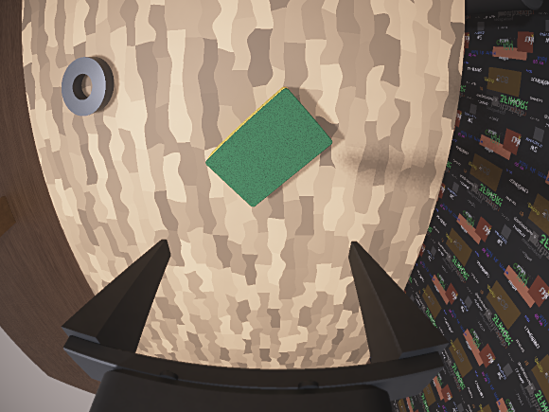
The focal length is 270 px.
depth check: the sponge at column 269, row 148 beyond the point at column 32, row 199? no
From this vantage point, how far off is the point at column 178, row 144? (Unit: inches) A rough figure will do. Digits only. 11
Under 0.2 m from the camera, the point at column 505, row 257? no
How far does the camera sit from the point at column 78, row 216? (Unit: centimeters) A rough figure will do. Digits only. 33
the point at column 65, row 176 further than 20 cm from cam yes
